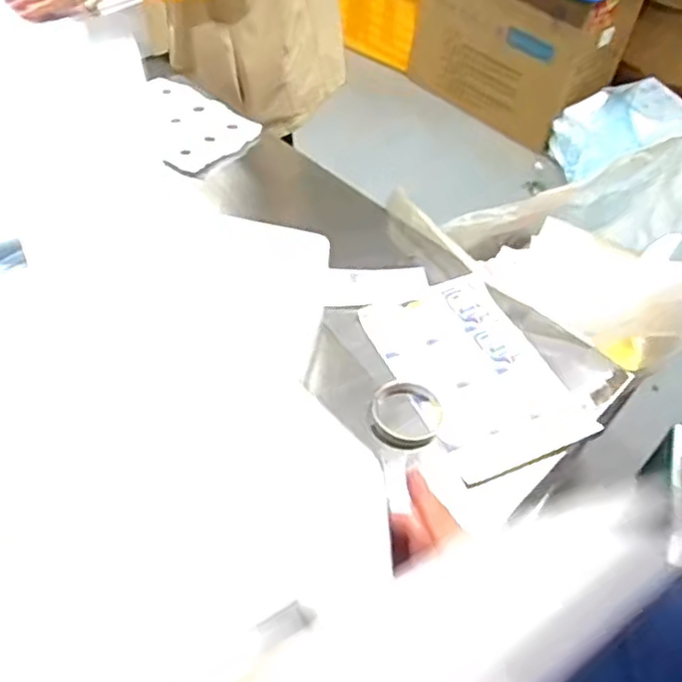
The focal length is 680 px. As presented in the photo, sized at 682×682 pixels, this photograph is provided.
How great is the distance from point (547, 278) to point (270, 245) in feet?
1.618

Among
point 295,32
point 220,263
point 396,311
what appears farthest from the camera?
point 295,32

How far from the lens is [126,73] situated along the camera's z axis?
1170 millimetres

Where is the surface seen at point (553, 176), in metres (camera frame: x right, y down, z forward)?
(0.690, -0.533, 2.201)

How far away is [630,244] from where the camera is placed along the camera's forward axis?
1182mm

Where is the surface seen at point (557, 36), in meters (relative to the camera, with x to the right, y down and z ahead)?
(0.616, -0.866, 1.921)

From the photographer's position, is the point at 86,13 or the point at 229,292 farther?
the point at 86,13

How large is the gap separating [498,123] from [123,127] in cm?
157.0

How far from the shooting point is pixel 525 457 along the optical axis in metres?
0.797

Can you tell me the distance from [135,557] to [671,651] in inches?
38.97

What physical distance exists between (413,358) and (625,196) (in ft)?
1.993

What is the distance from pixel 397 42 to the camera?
2473 mm

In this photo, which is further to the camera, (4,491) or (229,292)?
(4,491)

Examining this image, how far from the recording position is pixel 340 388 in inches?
33.86

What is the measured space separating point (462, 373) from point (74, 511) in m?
0.652

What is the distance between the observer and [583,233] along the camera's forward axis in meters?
1.102

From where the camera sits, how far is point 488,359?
0.887 meters

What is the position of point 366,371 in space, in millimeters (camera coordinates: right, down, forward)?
(32, 38, 865)

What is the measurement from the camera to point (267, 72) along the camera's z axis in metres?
1.250

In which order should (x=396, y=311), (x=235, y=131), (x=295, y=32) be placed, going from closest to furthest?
(x=396, y=311), (x=235, y=131), (x=295, y=32)

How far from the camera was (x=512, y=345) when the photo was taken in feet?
2.954

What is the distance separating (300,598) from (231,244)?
2.213 feet

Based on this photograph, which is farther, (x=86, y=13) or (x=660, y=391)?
(x=660, y=391)
